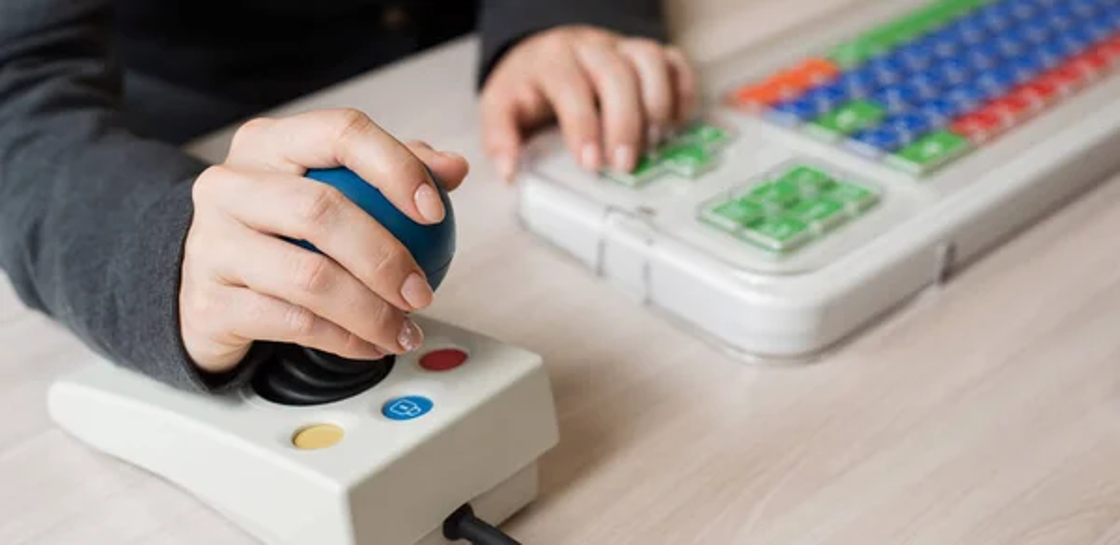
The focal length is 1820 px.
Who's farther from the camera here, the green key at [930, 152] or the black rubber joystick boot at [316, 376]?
That would be the green key.

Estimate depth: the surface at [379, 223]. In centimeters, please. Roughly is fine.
The depth is 65 centimeters.

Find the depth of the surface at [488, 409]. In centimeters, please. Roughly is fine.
The surface at [488, 409] sits about 68 centimeters away.

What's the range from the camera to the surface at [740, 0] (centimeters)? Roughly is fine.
It's about 114 centimeters away.

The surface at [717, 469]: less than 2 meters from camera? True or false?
True.

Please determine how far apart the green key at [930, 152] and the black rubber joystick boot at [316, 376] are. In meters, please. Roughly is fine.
I get 0.33 meters.

